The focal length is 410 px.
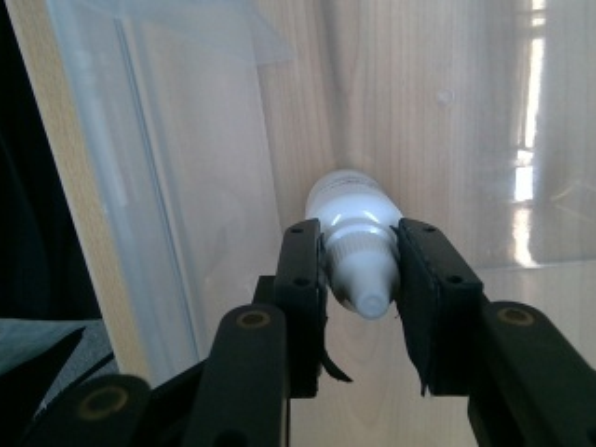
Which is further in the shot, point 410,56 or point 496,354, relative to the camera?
point 410,56

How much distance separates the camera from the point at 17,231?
0.734 feet

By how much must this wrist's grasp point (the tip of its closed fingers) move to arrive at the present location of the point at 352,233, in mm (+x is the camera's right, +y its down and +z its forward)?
(-3, -4, -14)

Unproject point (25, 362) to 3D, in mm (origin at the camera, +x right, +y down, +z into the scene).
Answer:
(-221, 113, 342)

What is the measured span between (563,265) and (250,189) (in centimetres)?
13.5

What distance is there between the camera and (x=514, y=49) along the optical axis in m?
0.140

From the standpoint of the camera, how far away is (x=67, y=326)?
30.7 cm

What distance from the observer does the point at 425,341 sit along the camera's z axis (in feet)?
0.250

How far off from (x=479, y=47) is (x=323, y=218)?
0.091m

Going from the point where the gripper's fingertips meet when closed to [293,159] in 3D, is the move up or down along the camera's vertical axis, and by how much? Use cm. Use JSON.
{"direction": "up", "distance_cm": 3.2}

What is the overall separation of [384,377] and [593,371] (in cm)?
14.5

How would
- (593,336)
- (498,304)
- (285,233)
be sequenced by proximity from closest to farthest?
(498,304), (285,233), (593,336)

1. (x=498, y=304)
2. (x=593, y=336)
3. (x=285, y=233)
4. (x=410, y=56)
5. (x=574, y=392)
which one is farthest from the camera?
(x=593, y=336)

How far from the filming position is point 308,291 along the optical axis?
0.074 metres

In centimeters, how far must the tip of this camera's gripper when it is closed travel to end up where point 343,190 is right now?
1.7

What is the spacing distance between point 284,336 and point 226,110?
0.113m

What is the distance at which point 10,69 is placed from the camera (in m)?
0.187

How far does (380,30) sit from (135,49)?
3.58 inches

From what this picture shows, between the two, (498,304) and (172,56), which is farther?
(172,56)

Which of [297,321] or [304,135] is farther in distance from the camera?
[304,135]

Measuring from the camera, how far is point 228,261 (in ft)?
0.581

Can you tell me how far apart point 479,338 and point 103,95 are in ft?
0.515

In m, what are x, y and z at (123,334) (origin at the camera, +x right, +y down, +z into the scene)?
(-0.080, 0.052, 0.193)

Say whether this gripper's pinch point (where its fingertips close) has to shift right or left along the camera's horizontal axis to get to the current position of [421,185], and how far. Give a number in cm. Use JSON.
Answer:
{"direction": "right", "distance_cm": 3.3}

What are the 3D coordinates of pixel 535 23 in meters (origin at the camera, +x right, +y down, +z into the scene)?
(0.084, -0.071, 0.137)

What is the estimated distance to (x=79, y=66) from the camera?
15.8cm

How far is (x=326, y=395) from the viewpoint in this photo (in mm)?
195
